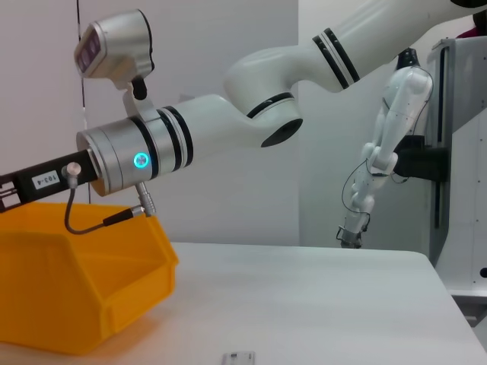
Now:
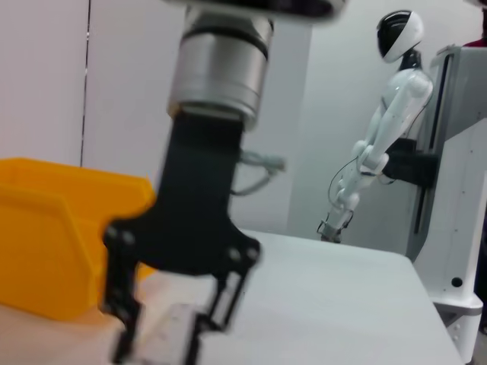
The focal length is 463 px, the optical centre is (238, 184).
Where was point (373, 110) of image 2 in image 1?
[376, 112]
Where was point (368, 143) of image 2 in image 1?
[376, 144]
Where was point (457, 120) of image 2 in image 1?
[462, 110]
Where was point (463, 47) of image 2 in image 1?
[457, 39]
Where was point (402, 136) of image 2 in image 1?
[409, 133]
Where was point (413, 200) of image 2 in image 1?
[429, 195]
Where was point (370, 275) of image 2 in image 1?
[384, 276]
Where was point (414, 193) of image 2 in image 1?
[429, 189]
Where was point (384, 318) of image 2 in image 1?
[400, 318]
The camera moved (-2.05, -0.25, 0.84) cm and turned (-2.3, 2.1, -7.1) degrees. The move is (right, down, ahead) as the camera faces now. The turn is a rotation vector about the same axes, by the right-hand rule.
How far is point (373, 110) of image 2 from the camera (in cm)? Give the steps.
Match in image 1: (376, 112)
Lens distortion: small
Without the rotation = (376, 112) rotated by (2.3, -2.1, 7.1) degrees = (367, 110)
Shift in x = 367 - 373 = -6 px, too small to triangulate
Depth ≈ 219.7 cm
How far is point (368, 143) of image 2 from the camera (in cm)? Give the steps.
Match in image 1: (376, 144)
Lens distortion: small
Without the rotation = (376, 144) rotated by (2.3, -2.1, 7.1) degrees = (363, 142)
Shift in x = 363 - 368 = -5 px, too small to triangulate
Depth ≈ 202.7 cm
